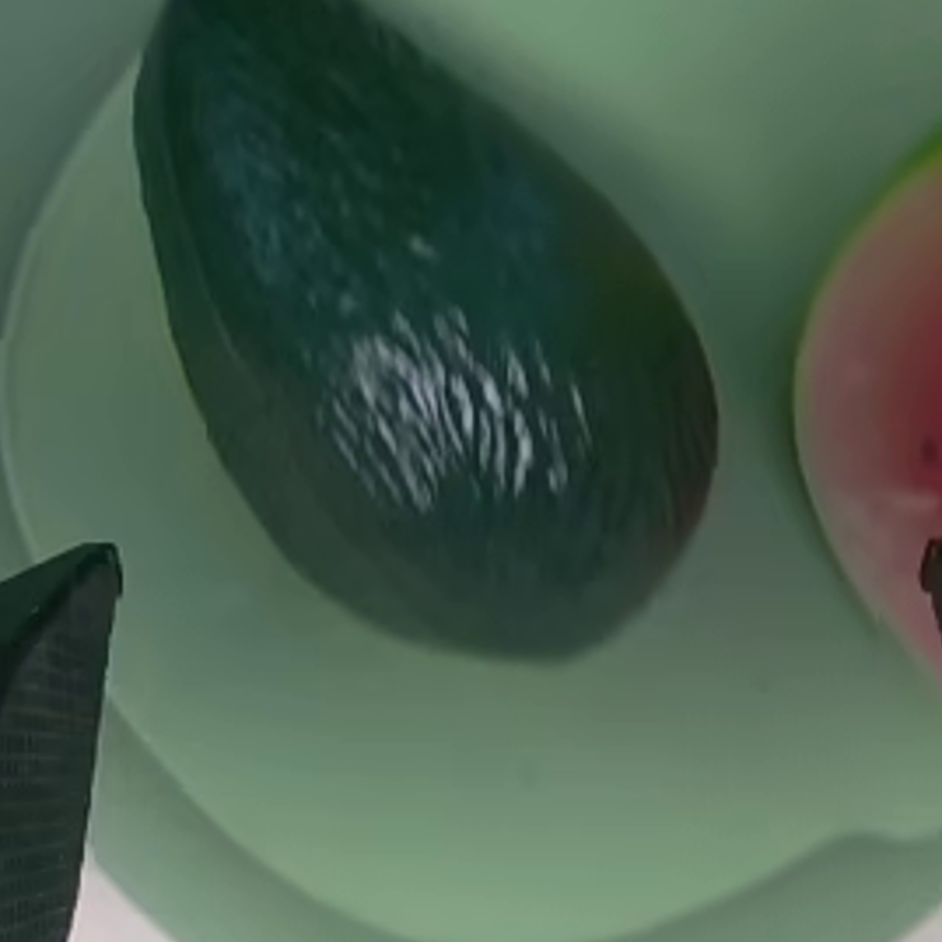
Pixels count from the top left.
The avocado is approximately 5.8 cm in width.
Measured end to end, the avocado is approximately 8.7 cm.
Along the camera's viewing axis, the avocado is 15.4 cm out.
